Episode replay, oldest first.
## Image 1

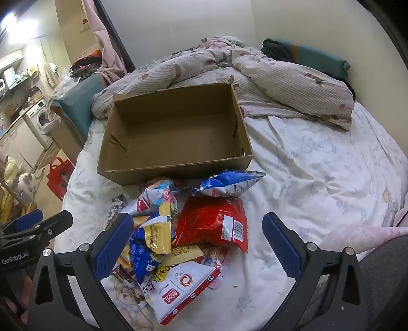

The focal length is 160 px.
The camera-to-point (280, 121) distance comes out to 40 centimetres.
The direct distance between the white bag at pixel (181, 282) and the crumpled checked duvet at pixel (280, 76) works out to 56 centimetres.
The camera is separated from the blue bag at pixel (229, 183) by 22 centimetres.
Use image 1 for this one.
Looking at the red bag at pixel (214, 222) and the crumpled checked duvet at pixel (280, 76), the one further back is the crumpled checked duvet.
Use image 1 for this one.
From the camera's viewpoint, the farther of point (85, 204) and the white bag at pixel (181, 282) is point (85, 204).
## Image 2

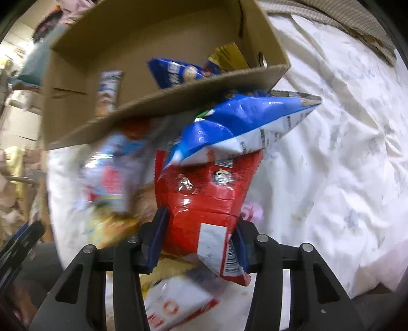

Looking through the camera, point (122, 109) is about 10 centimetres away.
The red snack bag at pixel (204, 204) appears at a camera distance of 9 centimetres.
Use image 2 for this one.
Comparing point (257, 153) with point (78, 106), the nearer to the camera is point (257, 153).
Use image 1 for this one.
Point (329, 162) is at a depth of 27 centimetres.
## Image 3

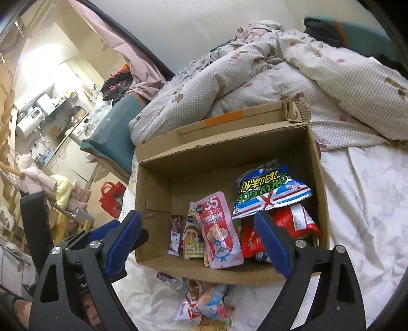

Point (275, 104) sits 31 centimetres from the camera.
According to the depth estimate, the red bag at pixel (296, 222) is 15 centimetres from the camera.
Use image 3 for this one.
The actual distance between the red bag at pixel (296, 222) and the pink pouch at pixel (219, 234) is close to 10 centimetres.
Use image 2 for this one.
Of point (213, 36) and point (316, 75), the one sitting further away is point (213, 36).
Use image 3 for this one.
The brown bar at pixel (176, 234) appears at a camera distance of 29 centimetres.
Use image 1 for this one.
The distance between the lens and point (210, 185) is 22 centimetres.
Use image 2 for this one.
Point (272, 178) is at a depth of 14 centimetres.
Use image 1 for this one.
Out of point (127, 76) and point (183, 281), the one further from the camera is point (127, 76).
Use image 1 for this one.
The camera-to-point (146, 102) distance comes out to 33 centimetres.
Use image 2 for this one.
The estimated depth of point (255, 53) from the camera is 12 centimetres.
